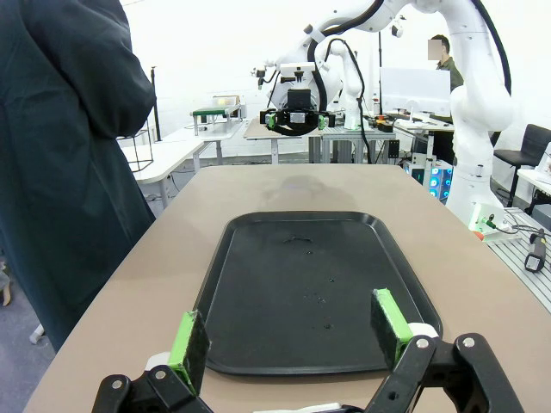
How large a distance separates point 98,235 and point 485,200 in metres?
0.883

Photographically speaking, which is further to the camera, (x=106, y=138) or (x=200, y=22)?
(x=200, y=22)

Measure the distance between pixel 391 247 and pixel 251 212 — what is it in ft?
0.803

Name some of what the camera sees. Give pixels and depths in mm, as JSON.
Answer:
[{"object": "tray", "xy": [259, 223], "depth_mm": 548}]

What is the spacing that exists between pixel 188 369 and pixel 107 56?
1.561 feet

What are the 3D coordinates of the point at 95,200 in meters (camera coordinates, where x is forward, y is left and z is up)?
(0.438, 0.287, 0.017)

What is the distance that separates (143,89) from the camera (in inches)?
18.56

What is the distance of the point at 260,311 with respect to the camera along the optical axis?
0.340 m

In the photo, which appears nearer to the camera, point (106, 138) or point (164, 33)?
point (106, 138)

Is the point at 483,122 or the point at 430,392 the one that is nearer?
the point at 430,392

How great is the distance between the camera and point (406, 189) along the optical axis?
0.682 metres

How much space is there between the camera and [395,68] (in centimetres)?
213.7

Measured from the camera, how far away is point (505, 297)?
322 millimetres

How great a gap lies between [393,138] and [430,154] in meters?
0.393

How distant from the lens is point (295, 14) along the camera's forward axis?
9.839ft

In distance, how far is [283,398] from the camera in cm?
23.5

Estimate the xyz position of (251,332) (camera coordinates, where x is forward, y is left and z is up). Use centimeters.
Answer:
(31.0, 2.6, -12.7)

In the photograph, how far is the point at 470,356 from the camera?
7.8cm
